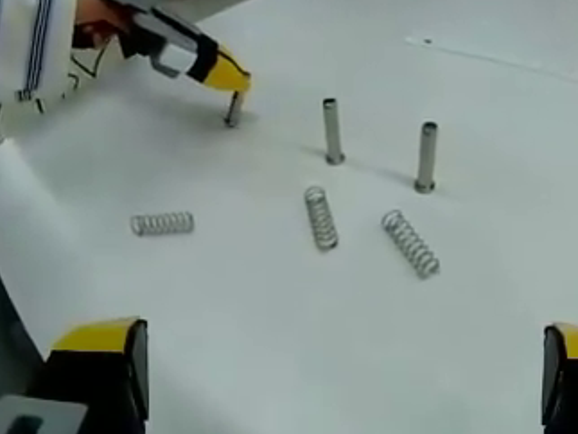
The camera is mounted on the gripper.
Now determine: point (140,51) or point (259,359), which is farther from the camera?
point (140,51)
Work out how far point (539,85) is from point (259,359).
43.1 centimeters
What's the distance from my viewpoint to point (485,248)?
23.5 centimeters
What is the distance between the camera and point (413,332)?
20.6 centimeters
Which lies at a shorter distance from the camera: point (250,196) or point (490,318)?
point (490,318)
